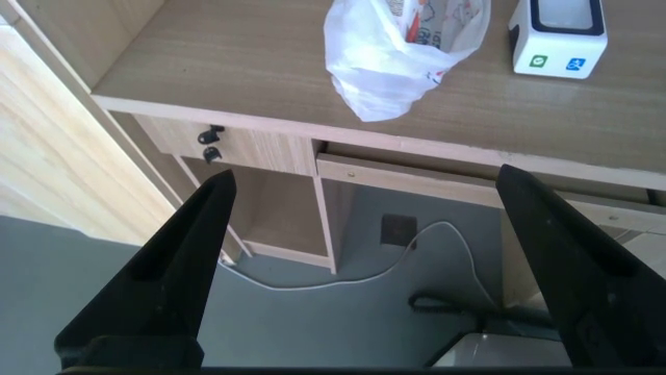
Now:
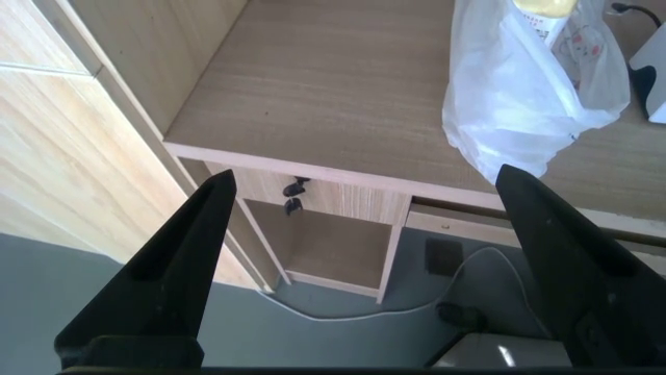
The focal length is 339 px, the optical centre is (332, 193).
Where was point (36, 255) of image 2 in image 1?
[11, 233]
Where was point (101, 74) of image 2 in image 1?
[19, 25]
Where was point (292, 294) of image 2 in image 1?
[253, 265]
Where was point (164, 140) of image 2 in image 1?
[92, 93]
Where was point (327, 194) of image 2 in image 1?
[242, 144]
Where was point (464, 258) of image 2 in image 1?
[417, 232]
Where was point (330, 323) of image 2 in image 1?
[287, 292]
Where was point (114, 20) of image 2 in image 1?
out of view
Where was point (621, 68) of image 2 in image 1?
[485, 23]
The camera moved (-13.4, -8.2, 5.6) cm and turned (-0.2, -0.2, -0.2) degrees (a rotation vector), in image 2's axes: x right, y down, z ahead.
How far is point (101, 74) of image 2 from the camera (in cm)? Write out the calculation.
Match in image 1: (19, 25)
Lens distortion: small
With the camera's turn undone = (19, 25) rotated by (0.2, 0.2, 0.2) degrees = (21, 23)
Disparity in x = 21 - 101 = -80 px
Pixels from centre = 21 - 332 = -311 px
Depth = (focal length * move right - pixels from centre * move ahead) / disparity = (339 * (-13.4) - (-311) * 5.6) / (-80) = (-4542.6 - (-1741.6)) / (-80) = -2801 / (-80) = 35.0 cm
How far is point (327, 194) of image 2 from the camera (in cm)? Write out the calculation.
Match in image 1: (242, 144)
Lens distortion: small
With the camera's turn undone = (242, 144) rotated by (0.2, 0.2, 0.2) degrees = (243, 143)
Disparity in x = 243 - 327 = -84 px
Pixels from centre = 243 - 332 = -89 px
Depth = (focal length * move right - pixels from centre * move ahead) / disparity = (339 * (-13.4) - (-89) * 5.6) / (-84) = (-4542.6 - (-498.4)) / (-84) = -4044.2 / (-84) = 48.1 cm
